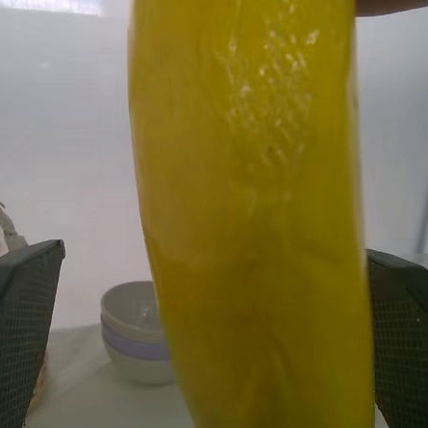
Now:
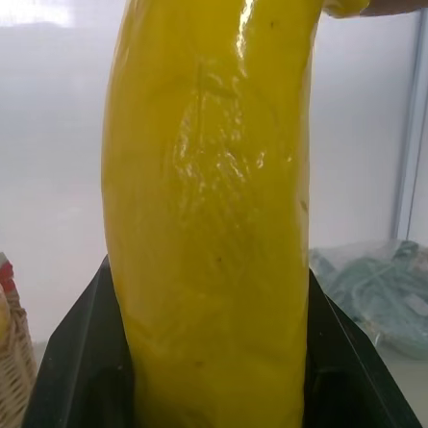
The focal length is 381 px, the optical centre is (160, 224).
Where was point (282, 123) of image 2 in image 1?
moved
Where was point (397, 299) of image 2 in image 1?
out of view
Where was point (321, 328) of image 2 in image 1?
on the gripper
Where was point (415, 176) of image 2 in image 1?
out of view
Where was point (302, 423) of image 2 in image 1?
on the gripper
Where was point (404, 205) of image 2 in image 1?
out of view
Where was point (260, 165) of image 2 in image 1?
moved
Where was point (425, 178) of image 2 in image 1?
out of view
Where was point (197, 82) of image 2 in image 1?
moved
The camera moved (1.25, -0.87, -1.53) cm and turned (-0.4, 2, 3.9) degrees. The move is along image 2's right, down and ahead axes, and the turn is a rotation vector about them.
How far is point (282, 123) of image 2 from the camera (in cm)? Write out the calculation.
In image 1: it moved, so can't triangulate
Estimated depth: about 5.8 cm
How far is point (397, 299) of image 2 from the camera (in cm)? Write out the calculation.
In image 1: out of view, so can't triangulate
Estimated depth: about 49.9 cm
